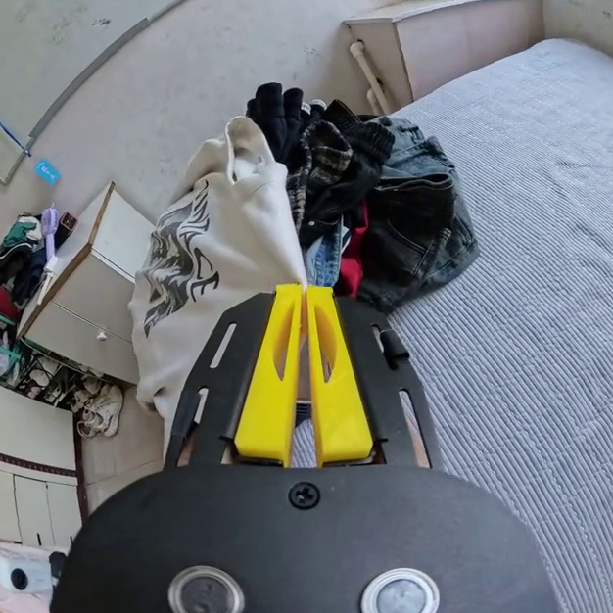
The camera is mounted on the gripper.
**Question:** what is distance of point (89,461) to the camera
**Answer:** Somewhere near 128.0 centimetres.

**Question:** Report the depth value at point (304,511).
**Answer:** 4.5 centimetres from the camera.

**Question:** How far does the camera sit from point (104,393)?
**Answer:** Roughly 135.6 centimetres.

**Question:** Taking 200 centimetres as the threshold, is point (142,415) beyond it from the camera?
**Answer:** No

